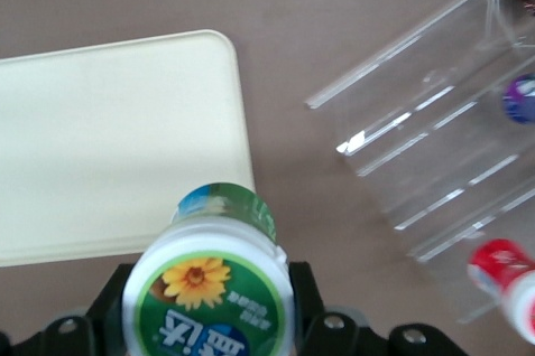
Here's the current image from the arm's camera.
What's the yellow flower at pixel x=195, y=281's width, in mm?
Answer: 17 mm
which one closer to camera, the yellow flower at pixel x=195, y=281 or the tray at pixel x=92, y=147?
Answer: the yellow flower
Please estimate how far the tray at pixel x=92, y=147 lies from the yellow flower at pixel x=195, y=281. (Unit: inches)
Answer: 18.1 in
